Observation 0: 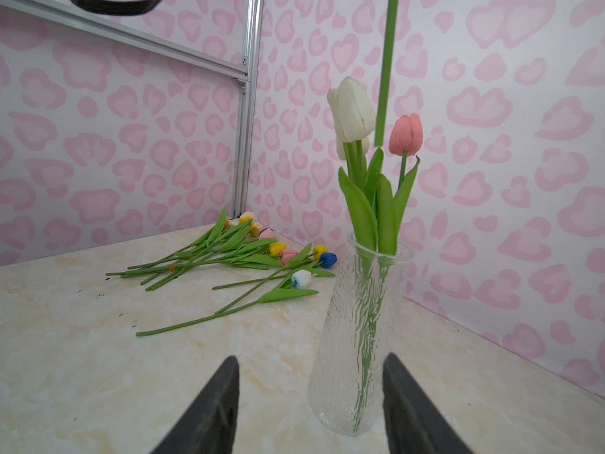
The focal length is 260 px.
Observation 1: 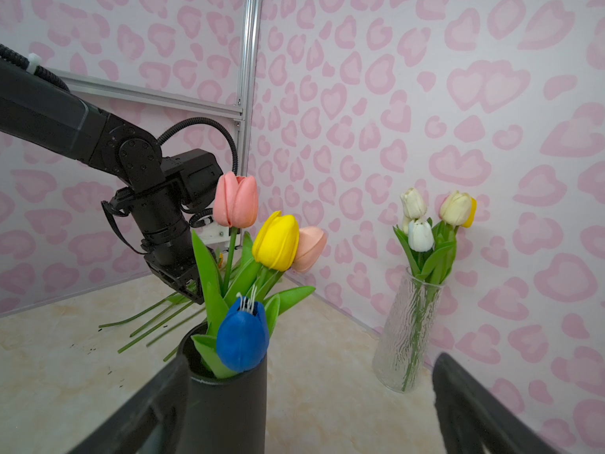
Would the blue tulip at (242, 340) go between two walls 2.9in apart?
yes

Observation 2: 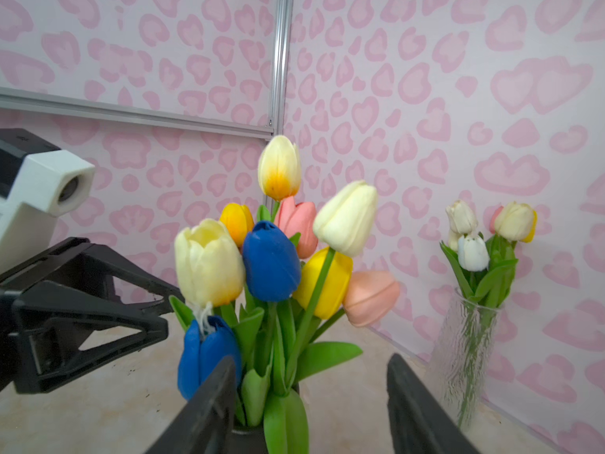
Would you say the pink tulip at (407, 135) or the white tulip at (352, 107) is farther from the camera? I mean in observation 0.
The pink tulip lies farther out.

